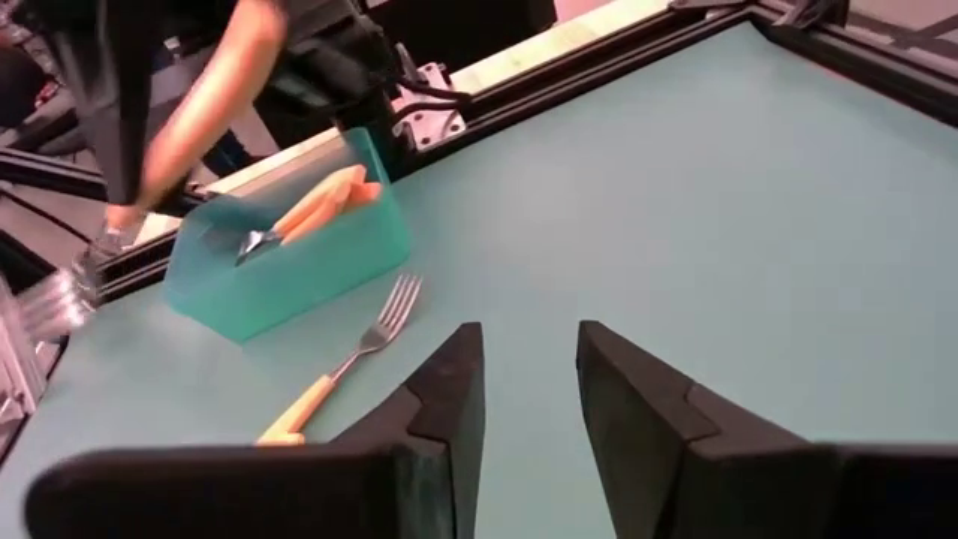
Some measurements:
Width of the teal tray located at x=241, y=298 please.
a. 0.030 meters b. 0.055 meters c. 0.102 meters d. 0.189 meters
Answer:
d.
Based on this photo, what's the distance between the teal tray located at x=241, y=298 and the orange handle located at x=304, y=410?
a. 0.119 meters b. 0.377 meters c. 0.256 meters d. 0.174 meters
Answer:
a.
